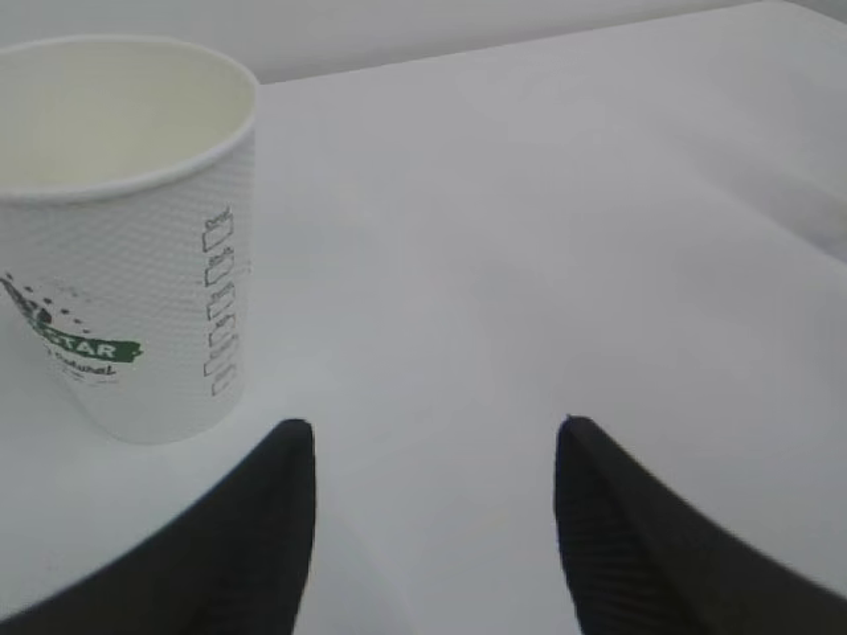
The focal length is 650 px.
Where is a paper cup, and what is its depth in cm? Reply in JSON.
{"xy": [134, 237], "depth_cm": 15.9}
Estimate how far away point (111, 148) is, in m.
0.21
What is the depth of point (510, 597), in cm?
19.8
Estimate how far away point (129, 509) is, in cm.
20.9
